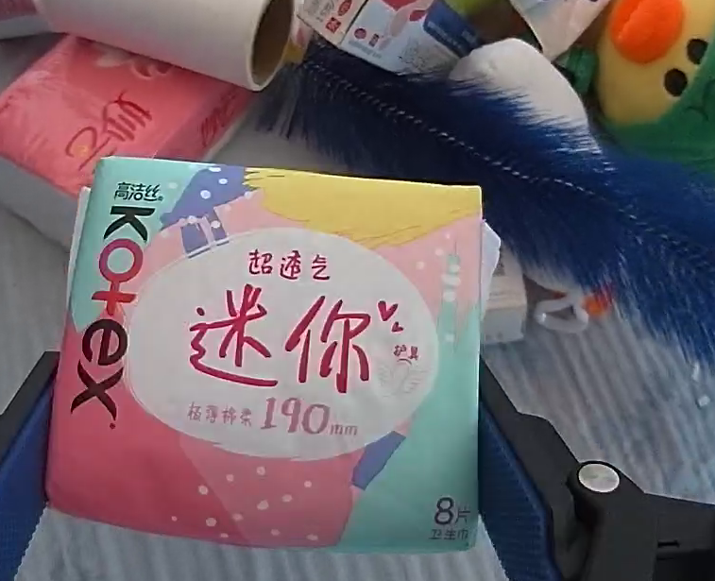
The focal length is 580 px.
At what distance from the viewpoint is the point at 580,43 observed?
0.929ft

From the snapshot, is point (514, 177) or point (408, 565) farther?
point (514, 177)

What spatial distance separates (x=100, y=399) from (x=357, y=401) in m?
0.045

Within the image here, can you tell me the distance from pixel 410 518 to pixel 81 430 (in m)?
0.059

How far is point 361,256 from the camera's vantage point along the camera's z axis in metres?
0.107

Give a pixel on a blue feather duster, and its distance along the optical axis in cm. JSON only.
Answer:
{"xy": [605, 211], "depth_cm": 20.3}

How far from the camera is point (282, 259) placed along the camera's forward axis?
105mm

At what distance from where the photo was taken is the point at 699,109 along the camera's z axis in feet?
0.776

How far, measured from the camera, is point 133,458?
0.093m

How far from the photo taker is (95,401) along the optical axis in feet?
0.308

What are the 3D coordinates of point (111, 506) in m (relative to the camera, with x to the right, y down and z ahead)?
(-0.041, 0.039, 0.091)

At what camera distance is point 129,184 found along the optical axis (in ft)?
0.344

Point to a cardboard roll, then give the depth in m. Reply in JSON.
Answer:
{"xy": [171, 12], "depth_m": 0.197}

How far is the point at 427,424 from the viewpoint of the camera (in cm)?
10.1

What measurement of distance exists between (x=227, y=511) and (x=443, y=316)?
0.051 meters

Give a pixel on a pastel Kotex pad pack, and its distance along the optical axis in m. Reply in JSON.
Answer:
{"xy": [275, 352], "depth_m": 0.100}

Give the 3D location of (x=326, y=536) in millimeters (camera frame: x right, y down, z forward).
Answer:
(-4, 43, 95)

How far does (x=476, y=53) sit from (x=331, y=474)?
0.216 meters

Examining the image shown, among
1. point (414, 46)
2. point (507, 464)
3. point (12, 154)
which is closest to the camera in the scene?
point (507, 464)

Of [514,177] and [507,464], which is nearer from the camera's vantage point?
[507,464]
